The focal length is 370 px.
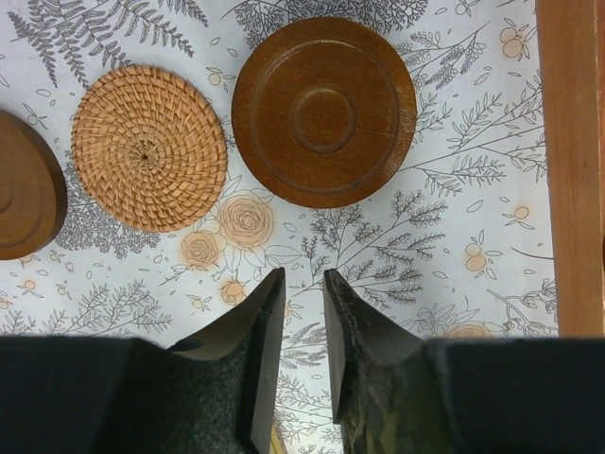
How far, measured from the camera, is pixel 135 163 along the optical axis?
0.799ft

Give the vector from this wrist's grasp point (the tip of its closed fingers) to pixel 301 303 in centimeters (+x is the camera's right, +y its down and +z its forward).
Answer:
(-0.3, 3.3, 11.9)

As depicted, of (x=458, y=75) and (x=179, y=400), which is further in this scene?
(x=458, y=75)

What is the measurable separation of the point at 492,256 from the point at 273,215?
0.486 feet

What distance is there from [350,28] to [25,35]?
0.204m

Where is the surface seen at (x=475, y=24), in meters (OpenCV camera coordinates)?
(0.095, -0.116, 0.205)

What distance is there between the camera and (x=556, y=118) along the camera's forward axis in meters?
0.203

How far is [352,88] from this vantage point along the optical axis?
213mm

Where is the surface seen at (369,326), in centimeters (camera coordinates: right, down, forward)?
(1.5, 2.2, 8.7)

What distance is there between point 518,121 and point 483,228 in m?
0.068

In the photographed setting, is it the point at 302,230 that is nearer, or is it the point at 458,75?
the point at 458,75

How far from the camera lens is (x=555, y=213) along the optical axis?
0.225m

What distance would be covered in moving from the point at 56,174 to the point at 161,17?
126 millimetres

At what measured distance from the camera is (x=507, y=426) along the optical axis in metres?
0.029

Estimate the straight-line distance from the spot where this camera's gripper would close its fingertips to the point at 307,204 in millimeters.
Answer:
93

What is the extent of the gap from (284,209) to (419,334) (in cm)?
13.2

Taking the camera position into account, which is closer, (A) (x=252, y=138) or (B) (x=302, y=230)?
(A) (x=252, y=138)

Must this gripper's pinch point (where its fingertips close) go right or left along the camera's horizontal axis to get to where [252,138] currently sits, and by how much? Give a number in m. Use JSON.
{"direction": "left", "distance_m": 0.032}

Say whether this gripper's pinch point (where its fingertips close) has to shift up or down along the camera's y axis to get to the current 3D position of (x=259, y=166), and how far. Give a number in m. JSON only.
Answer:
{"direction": "up", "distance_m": 0.059}

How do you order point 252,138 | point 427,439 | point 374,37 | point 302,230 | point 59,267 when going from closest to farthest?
1. point 427,439
2. point 374,37
3. point 252,138
4. point 302,230
5. point 59,267

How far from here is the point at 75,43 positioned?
230 mm

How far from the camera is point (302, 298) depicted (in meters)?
0.267

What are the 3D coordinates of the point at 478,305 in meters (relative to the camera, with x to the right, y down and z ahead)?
(0.120, 0.051, 0.255)

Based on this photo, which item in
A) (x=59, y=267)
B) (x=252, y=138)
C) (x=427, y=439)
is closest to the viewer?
(x=427, y=439)

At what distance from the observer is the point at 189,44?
0.224 metres

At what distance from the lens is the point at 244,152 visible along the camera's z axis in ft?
0.750

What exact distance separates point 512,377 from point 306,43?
0.213 metres
